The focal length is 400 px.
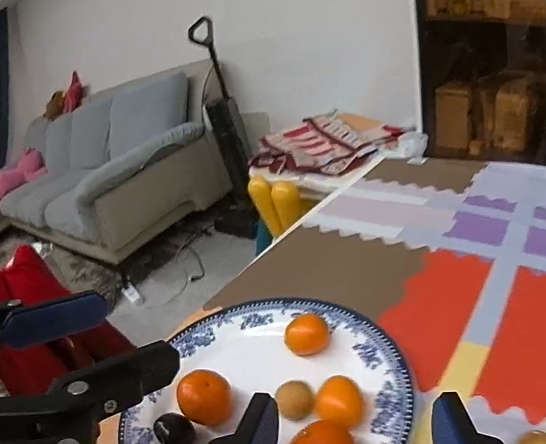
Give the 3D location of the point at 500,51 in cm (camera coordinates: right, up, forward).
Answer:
(65.9, 56.9, 102.8)

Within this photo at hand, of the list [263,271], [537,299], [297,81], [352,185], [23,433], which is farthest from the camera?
[297,81]

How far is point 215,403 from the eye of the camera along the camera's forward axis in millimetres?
249

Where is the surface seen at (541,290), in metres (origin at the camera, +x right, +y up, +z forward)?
(0.243, -0.056, 0.304)

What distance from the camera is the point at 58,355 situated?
461 mm

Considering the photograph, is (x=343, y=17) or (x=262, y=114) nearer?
(x=343, y=17)

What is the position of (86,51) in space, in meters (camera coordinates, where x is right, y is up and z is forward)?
(-1.532, 1.399, 2.765)

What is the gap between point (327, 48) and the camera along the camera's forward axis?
64.22 inches

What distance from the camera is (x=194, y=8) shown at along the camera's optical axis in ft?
6.45

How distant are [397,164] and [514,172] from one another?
19.0cm

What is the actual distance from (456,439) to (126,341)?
498 mm

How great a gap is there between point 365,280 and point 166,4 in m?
2.29

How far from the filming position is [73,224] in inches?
74.27

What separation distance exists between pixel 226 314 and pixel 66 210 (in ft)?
6.37

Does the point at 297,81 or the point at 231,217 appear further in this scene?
the point at 231,217

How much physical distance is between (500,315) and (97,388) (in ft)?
1.01

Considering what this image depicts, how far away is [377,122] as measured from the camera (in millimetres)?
1557

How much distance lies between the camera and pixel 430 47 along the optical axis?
1112mm

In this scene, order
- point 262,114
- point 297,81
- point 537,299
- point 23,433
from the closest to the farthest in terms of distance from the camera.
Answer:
point 23,433
point 537,299
point 297,81
point 262,114

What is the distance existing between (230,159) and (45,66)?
2772 millimetres

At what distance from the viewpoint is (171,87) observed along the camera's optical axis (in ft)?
6.88

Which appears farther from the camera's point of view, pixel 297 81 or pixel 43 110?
pixel 43 110

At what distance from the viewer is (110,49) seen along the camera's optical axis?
100.94 inches
